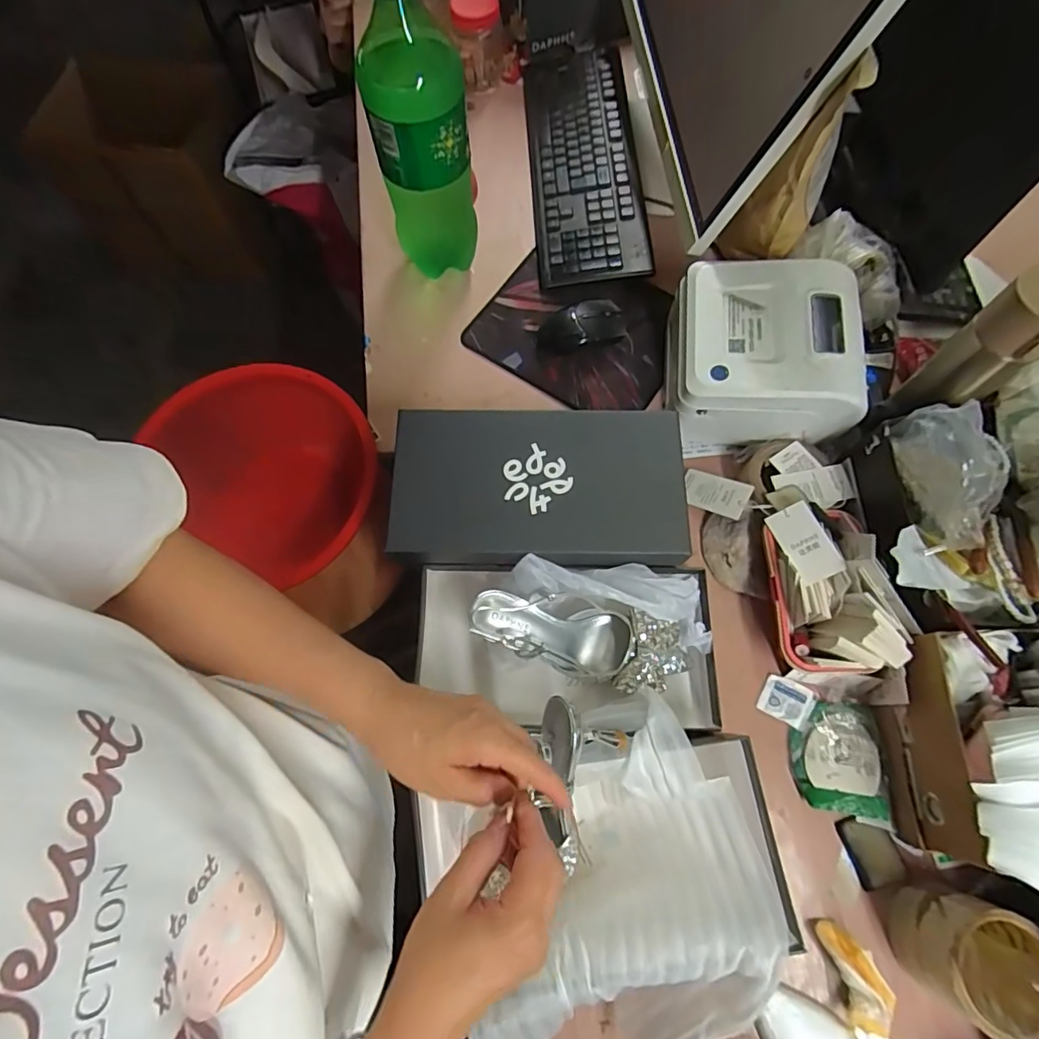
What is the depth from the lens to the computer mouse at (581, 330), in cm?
71.0
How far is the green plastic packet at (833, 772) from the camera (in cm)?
52.8
